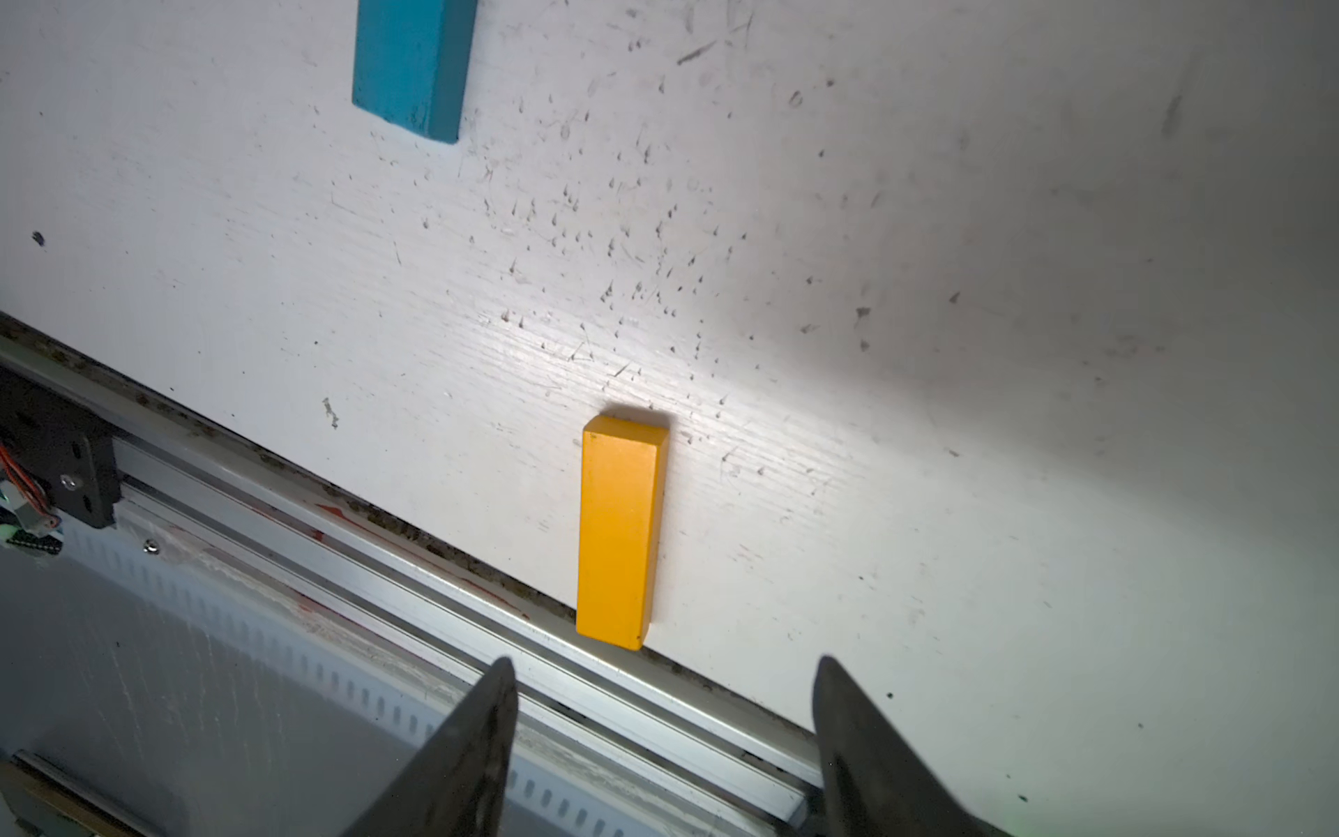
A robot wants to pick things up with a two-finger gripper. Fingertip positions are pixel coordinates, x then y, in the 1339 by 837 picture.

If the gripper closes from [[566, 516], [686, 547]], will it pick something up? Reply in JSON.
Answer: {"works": true}

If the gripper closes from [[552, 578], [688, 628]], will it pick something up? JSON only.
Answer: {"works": true}

